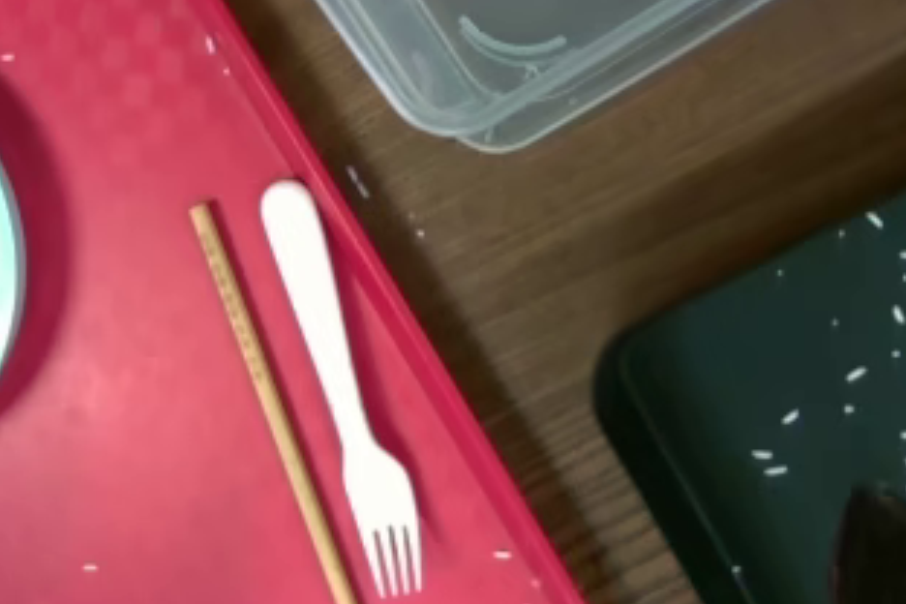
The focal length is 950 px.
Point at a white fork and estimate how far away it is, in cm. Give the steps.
Pixel: (381, 503)
Opposite edges: (284, 181), (410, 591)
Size in pixels = sqrt((410 - 284)**2 + (591 - 181)**2) = 429 px
Actual size ~ 16.4 cm
Distance from the camera = focal length * actual size / size in pixels = 950 * 16.4 / 429 = 36.3 cm
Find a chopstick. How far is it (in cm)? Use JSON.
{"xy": [201, 210], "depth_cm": 37.2}
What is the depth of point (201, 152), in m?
0.376
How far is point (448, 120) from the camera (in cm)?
34.4
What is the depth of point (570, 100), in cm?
34.3
